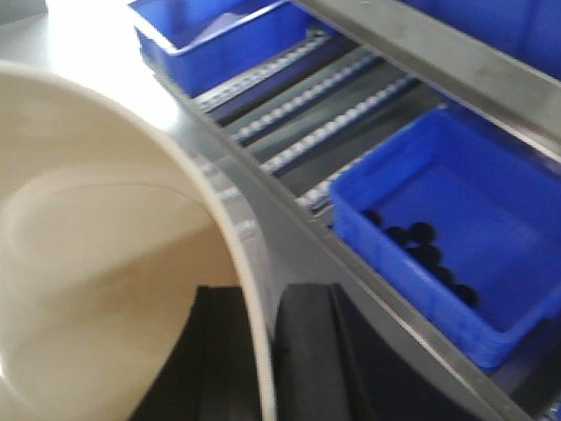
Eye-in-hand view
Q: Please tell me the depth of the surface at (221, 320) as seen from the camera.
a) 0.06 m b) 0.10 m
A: b) 0.10 m
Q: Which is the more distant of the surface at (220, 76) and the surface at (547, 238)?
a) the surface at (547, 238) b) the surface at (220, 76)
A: b) the surface at (220, 76)
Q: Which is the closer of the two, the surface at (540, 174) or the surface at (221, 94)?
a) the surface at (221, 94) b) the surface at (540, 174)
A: b) the surface at (540, 174)
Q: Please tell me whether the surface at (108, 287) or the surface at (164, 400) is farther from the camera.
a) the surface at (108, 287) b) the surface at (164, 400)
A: a) the surface at (108, 287)
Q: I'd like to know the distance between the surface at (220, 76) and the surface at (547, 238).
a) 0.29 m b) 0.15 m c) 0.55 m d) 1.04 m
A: d) 1.04 m
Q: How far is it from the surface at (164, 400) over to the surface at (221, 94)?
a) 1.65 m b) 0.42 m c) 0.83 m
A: a) 1.65 m
